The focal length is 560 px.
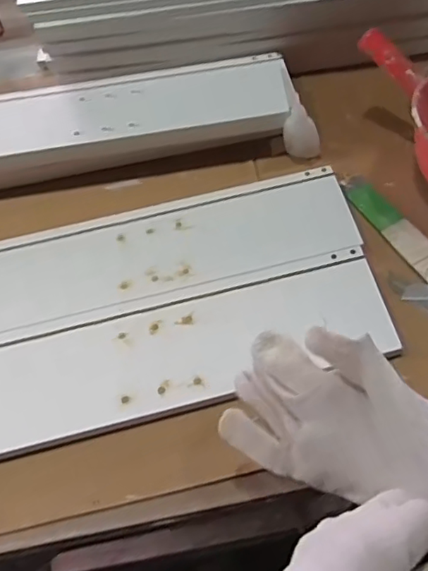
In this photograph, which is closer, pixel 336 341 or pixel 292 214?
pixel 336 341

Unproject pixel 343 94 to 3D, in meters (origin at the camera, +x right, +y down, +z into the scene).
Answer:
(0.174, -0.257, 0.708)

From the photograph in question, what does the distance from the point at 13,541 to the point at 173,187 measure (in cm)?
38.5

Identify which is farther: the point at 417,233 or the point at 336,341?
the point at 417,233

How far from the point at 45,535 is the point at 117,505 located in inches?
2.34

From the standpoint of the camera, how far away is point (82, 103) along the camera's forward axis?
27.97 inches

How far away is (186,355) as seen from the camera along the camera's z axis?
53.6 cm

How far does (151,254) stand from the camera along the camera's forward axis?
0.607 meters

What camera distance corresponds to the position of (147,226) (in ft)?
2.085

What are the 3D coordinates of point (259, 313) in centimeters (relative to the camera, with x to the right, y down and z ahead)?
(4.7, 2.3, 54.6)

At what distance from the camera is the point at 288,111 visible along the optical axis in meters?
0.621

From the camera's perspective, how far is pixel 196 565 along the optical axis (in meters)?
1.136

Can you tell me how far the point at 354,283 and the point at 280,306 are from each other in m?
0.077

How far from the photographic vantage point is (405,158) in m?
0.622

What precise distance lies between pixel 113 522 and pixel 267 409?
175 millimetres

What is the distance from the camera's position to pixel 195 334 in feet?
1.793

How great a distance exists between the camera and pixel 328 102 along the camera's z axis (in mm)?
712

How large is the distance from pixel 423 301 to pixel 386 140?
226 millimetres

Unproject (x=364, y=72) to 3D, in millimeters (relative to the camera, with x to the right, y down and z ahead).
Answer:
(199, -282, 691)

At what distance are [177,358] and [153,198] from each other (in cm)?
22.6
